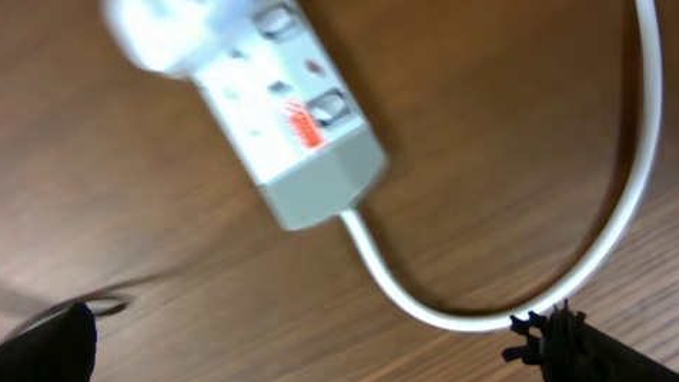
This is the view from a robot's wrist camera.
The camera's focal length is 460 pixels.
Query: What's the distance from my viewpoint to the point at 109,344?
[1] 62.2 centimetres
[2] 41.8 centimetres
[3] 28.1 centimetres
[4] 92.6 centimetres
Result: [3] 28.1 centimetres
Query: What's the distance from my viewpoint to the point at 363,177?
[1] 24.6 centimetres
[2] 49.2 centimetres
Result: [1] 24.6 centimetres
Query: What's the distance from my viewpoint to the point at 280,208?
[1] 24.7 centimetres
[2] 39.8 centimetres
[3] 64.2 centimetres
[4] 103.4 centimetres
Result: [1] 24.7 centimetres
